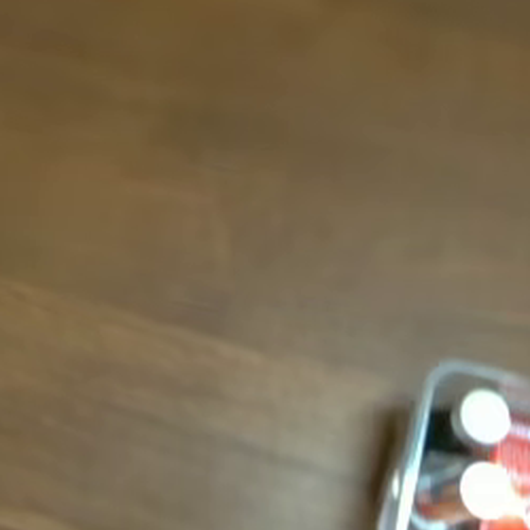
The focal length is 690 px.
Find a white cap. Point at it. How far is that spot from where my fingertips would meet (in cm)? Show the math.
Where the fingertips would meet: at (231, 519), depth ≈ 9.5 cm
White cap: at (482, 420), depth ≈ 40.6 cm
Forward = object depth - fingertip depth = 40.6 - 9.5 = 31.1 cm
Right of the fingertips ≈ 14.5 cm
Down from the fingertips ≈ 5.2 cm
Total distance = √(forward² + right² + down²) = √(31.1² + 14.5² + 5.2²) = 34.7 cm
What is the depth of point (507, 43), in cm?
65.4
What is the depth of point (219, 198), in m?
0.585
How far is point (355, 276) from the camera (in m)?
0.562
